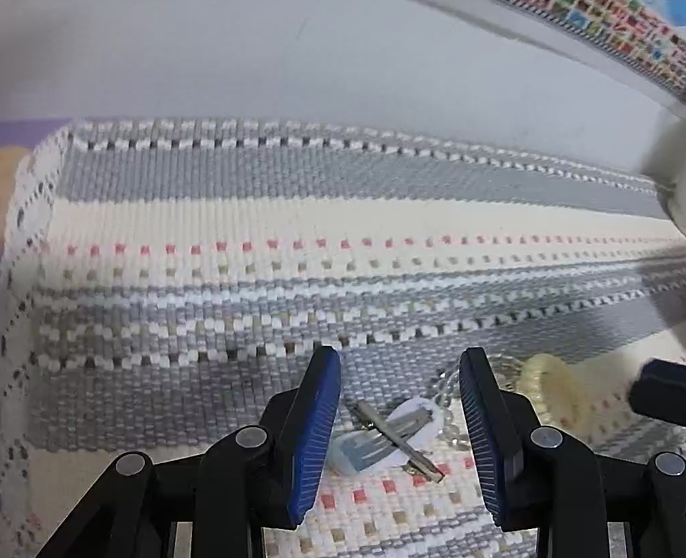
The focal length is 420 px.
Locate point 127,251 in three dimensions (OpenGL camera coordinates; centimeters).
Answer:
(-10.4, 1.1, -18.0)

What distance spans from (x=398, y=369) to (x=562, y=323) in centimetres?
11.8

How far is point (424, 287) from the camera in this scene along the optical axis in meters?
0.220

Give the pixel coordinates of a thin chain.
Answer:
[447,394]

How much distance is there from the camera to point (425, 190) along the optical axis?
0.847 feet

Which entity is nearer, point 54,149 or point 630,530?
point 630,530

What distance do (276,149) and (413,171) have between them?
0.090 metres

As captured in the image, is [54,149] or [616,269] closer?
[54,149]

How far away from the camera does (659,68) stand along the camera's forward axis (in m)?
0.275

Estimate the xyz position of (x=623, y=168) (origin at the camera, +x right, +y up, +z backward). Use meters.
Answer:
(0.321, 0.126, -0.388)

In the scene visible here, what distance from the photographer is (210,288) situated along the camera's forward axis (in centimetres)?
18.4

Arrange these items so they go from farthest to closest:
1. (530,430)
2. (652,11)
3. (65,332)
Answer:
(652,11), (65,332), (530,430)

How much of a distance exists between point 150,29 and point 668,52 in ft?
1.435

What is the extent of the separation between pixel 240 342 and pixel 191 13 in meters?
0.189

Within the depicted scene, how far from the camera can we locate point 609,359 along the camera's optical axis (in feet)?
0.731

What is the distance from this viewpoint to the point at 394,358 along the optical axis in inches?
7.54

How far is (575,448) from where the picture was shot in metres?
0.068

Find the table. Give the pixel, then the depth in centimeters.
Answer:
(277, 259), 20.3 centimeters

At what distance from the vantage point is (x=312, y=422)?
8.6 centimetres
